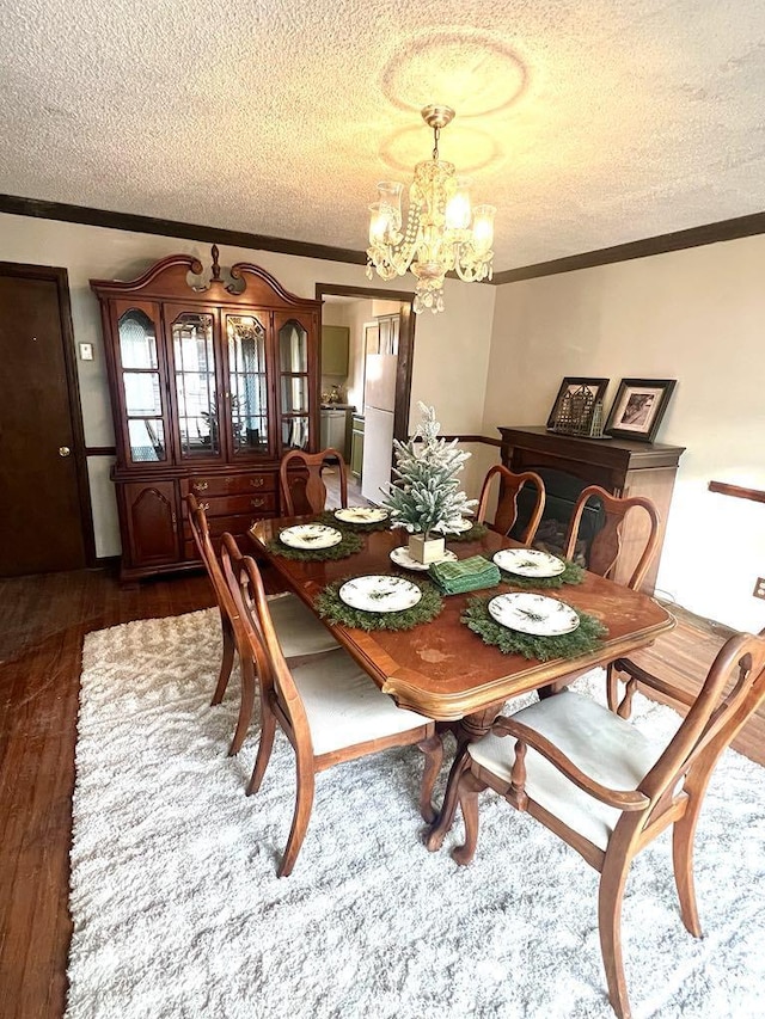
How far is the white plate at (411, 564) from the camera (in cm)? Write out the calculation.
Endpoints: (389, 554), (456, 559)
Real span: about 25.4 cm
Apparent span = sqrt((456 - 389)^2 + (559 - 554)^2) = 67 px
Focal length: about 510 px
Distance from the camera = focal length * real span / apparent span = 510 * 25.4 / 67 = 193.3 cm
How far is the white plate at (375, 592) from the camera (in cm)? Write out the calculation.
Endpoints: (338, 594), (421, 594)
Real span: about 26.3 cm
Apparent span = 421 - 338 = 83 px
Distance from the camera = focal length * real span / apparent span = 510 * 26.3 / 83 = 161.6 cm
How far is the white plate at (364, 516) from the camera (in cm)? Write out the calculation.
Endpoints: (334, 515), (387, 515)
Real span: about 25.9 cm
Apparent span = 387 - 334 = 53 px
Distance from the camera = focal length * real span / apparent span = 510 * 25.9 / 53 = 249.2 cm
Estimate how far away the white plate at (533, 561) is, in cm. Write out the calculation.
Endpoints: (493, 561), (565, 565)
Real span: about 27.7 cm
Apparent span = sqrt((565 - 493)^2 + (565 - 561)^2) = 72 px
Distance from the camera = focal length * real span / apparent span = 510 * 27.7 / 72 = 196.2 cm
